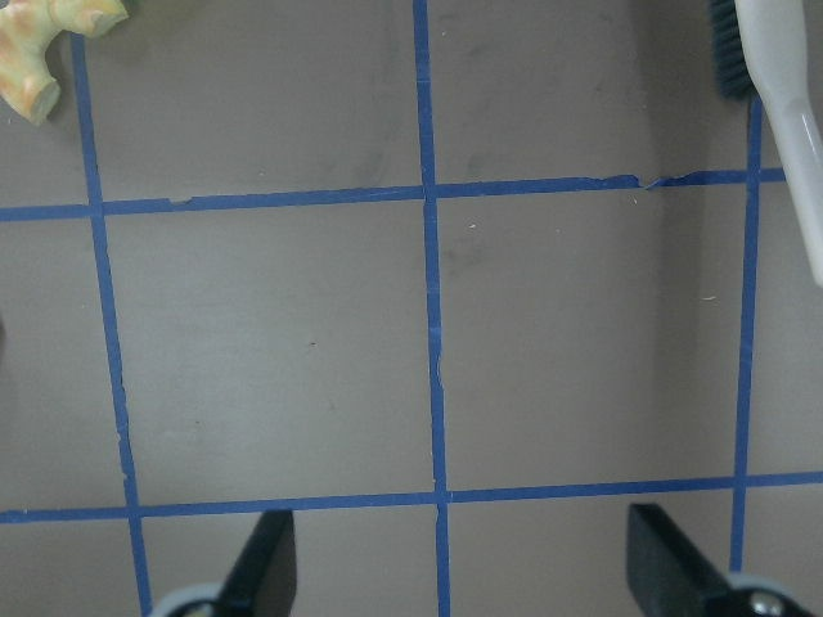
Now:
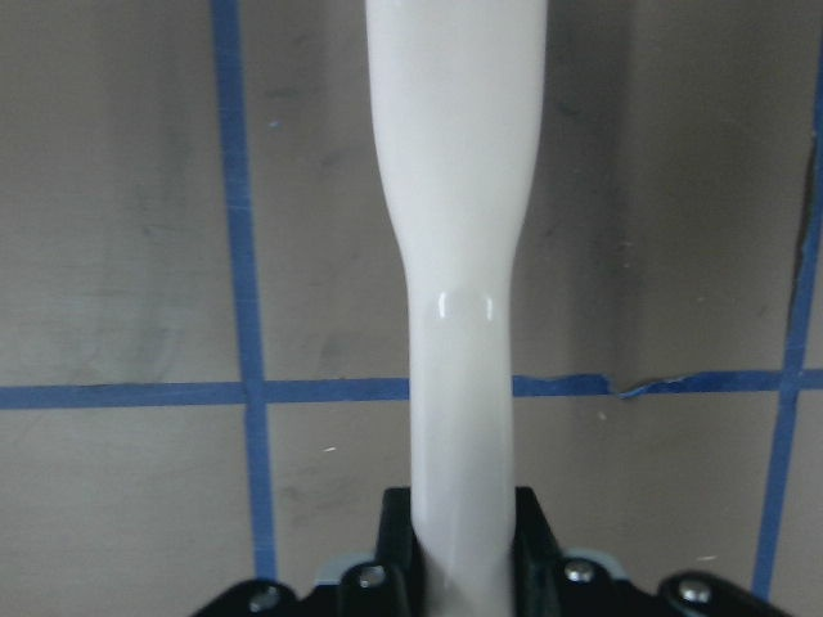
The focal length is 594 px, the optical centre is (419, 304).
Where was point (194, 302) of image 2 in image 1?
[397, 138]
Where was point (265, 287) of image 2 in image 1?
[436, 127]
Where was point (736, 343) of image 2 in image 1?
[715, 153]
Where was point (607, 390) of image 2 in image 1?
[638, 184]
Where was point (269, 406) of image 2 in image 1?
[438, 200]
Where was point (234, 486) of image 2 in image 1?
[417, 251]
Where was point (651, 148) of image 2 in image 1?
[654, 35]
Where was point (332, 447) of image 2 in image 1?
[473, 225]
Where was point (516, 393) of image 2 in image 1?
[582, 188]
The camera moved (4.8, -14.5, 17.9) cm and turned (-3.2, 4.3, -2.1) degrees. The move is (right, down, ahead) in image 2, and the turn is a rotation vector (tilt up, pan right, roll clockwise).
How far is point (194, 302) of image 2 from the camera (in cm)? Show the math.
Same point in image 1: (397, 138)
Lens distortion: small
Corrected for the turn = (397, 138) rotated by (3.2, -4.3, 2.1) degrees = (358, 99)
Disparity in y = 99 - 302 = -203 px
Pixels from centre = 99 - 304 = -205 px
Depth = (focal length * move down - pixels from centre * move ahead) / disparity = (594 * (-14.5) - (-205) * 17.9) / (-203) = (-8613 - (-3669.5)) / (-203) = -4943.5 / (-203) = 24.4 cm
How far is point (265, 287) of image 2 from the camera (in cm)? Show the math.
Same point in image 1: (436, 127)
Lens distortion: small
Corrected for the turn = (436, 127) rotated by (3.2, -4.3, 2.1) degrees = (399, 90)
Disparity in y = 90 - 287 = -197 px
Pixels from centre = 90 - 304 = -214 px
Depth = (focal length * move down - pixels from centre * move ahead) / disparity = (594 * (-14.5) - (-214) * 17.9) / (-197) = (-8613 - (-3830.6)) / (-197) = -4782.4 / (-197) = 24.3 cm
